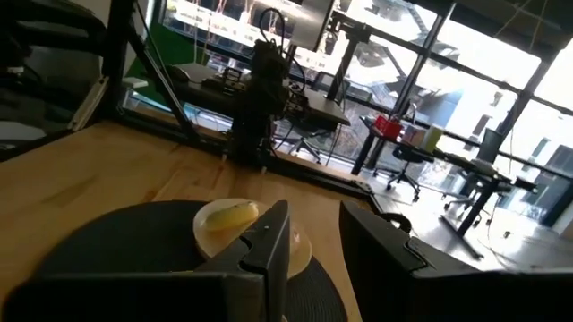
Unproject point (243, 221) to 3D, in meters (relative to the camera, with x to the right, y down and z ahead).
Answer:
(-0.072, 0.090, 0.437)

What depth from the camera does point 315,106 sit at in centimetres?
116.3

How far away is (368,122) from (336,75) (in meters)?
1.427

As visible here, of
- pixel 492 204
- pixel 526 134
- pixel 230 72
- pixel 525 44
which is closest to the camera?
pixel 230 72

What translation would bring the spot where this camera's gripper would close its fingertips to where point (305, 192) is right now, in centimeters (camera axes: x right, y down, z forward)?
(2.5, 6.2, 63.8)

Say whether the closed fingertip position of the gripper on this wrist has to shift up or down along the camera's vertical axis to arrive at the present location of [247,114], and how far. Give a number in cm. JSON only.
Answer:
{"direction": "up", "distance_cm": 13.7}

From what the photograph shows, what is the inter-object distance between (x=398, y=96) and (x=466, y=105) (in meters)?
0.935

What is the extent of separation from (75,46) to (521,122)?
4831 millimetres

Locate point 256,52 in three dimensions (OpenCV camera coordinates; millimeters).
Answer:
(-77, -237, 627)

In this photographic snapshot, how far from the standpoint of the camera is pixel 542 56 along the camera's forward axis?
3.518m

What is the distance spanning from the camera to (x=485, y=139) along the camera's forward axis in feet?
12.855

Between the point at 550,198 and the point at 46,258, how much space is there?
5.693 m

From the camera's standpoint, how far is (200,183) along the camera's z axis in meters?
0.608

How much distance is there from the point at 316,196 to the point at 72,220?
20.16 inches

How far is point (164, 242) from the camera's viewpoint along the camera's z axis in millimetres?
419

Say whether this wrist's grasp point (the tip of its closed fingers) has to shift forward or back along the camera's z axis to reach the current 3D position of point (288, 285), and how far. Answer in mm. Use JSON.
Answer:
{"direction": "forward", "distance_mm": 317}

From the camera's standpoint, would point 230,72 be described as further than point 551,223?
No

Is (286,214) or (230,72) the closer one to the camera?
(286,214)

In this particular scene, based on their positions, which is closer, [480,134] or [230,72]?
[230,72]

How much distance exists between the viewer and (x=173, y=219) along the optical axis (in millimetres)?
472

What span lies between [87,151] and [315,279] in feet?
1.632

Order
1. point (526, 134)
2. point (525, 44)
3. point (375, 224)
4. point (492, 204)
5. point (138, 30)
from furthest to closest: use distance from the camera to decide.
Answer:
1. point (492, 204)
2. point (526, 134)
3. point (525, 44)
4. point (138, 30)
5. point (375, 224)

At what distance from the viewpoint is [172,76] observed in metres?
1.079

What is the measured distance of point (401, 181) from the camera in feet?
12.987

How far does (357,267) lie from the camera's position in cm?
8.5

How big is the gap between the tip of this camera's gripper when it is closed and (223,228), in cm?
35.5

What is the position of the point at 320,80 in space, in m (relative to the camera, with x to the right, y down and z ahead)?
(0.337, -0.971, 3.450)
